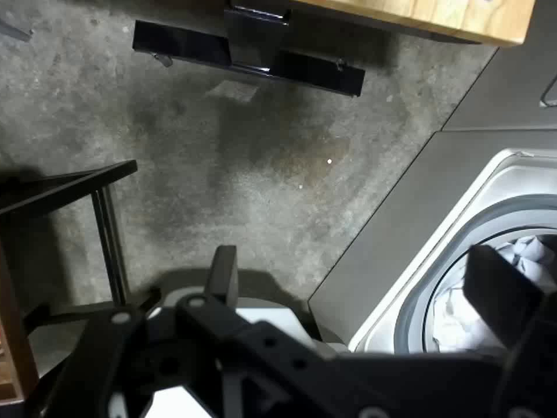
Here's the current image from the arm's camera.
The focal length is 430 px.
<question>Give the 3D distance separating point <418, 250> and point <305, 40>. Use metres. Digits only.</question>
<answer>0.69</answer>
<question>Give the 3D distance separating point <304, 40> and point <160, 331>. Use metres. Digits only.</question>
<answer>1.26</answer>
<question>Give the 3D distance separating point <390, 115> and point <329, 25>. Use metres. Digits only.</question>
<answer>0.32</answer>
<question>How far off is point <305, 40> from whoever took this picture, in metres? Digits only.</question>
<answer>1.26</answer>
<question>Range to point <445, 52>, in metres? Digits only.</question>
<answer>1.29</answer>
